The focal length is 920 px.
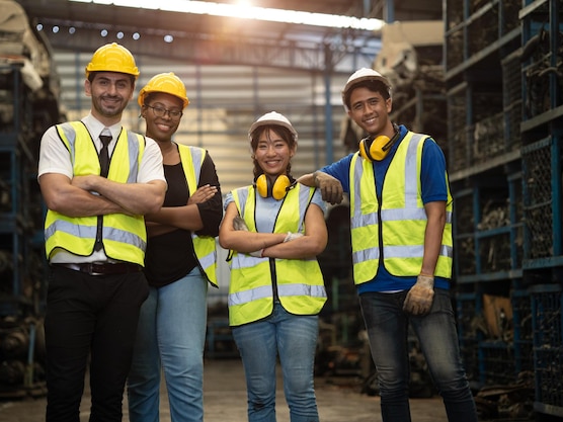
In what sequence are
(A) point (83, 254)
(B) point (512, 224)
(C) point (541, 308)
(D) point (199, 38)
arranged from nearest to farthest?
(A) point (83, 254) < (C) point (541, 308) < (B) point (512, 224) < (D) point (199, 38)

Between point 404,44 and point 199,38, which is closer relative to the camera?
point 404,44

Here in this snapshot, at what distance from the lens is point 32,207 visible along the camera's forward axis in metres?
15.9

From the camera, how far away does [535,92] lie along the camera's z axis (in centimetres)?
780

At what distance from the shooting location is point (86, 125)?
440 cm

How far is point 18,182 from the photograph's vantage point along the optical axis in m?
12.8

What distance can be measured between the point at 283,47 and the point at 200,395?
2510cm

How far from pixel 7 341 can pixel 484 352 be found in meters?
5.93

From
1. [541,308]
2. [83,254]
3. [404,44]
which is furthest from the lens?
[404,44]

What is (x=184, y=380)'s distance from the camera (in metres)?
4.49

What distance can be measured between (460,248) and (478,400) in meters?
2.92

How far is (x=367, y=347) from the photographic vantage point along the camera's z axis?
11.9m

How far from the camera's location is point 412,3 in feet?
81.7

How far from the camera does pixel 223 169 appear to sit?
96.9 ft

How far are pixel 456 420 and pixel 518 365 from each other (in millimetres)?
4980

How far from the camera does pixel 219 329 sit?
76.8ft

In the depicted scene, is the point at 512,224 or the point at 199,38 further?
the point at 199,38

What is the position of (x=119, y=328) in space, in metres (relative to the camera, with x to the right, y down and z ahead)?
(-0.73, 0.53, 4.16)

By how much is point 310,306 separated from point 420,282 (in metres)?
0.61

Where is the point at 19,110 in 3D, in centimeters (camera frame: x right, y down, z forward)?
(-365, -140, 1283)

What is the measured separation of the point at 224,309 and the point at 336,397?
13.6 metres

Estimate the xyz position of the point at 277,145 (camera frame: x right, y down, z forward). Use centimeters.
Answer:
(-2, -35, 488)
